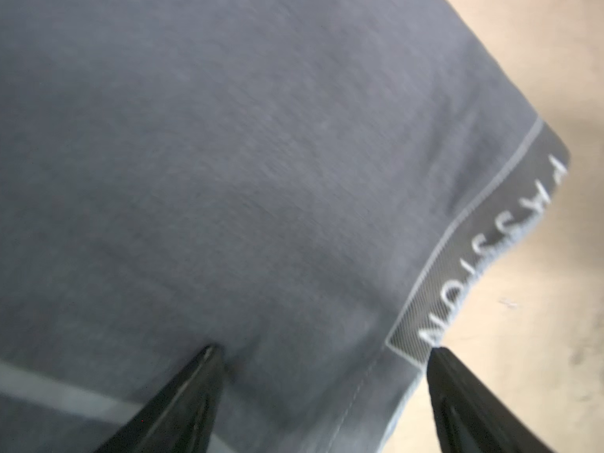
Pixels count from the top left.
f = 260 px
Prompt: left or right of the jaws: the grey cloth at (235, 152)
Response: left

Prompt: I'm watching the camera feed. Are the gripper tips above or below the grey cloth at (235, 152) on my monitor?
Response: below

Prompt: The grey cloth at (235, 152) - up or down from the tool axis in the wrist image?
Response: up

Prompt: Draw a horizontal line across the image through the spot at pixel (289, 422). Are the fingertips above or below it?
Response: above

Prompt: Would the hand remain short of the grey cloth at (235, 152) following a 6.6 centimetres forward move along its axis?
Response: no

